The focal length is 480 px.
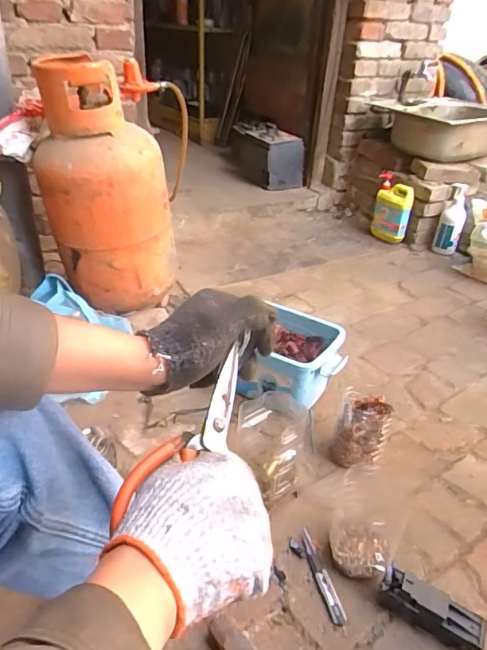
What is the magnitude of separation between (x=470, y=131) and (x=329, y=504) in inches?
55.52

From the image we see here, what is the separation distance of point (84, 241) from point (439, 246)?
122.8 cm

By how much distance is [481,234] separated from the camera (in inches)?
58.72

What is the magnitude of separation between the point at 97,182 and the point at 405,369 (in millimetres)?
835

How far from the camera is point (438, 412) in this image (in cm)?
103.0

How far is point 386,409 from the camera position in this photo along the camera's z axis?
0.854 m

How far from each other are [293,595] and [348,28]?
1.787 meters

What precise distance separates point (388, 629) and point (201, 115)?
248.3 centimetres

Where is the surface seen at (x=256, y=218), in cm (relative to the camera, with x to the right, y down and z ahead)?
(5.1, -41.0, 183.6)

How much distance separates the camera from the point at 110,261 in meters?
1.173

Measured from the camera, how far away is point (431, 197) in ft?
5.387

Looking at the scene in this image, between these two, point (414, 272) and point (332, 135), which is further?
point (332, 135)

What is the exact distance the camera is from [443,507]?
2.720 feet

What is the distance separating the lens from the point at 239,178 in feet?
6.781

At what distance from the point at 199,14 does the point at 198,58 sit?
0.210 meters

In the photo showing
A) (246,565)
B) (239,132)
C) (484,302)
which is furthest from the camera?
(239,132)

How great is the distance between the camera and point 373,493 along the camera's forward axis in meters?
0.844

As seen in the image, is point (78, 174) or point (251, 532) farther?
point (78, 174)

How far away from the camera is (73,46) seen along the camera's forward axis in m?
1.330

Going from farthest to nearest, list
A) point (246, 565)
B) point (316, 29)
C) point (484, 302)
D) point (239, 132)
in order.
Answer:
point (239, 132) > point (316, 29) > point (484, 302) > point (246, 565)

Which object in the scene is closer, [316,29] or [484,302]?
[484,302]

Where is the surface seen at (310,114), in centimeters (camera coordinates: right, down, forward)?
(27.7, -86.8, 196.3)

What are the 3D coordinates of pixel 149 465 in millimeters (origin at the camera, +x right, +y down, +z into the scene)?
(-65, 97, 329)
